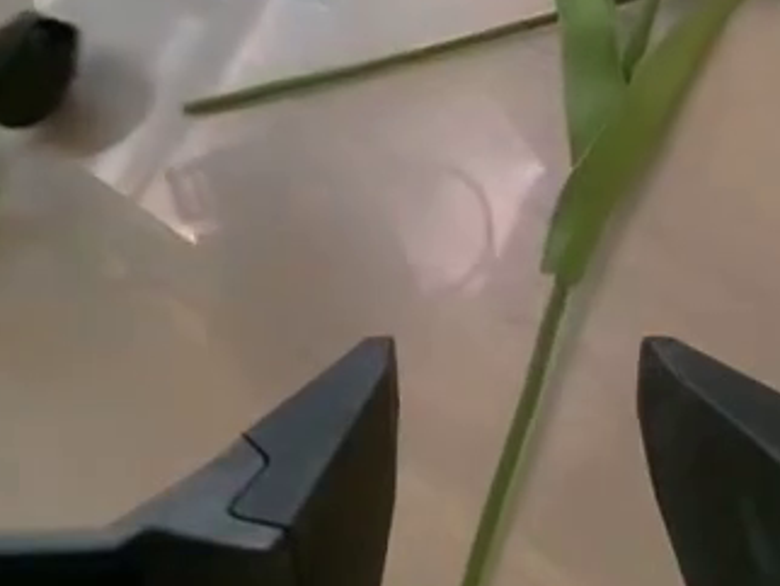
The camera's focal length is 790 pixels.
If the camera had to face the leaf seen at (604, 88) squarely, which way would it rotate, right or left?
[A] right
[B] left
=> A
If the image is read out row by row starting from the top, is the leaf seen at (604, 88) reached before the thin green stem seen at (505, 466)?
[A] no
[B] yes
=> B
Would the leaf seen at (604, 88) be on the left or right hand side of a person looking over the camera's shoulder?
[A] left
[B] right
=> B
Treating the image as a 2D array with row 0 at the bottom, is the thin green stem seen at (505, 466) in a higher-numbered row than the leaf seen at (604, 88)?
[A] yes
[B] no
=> B
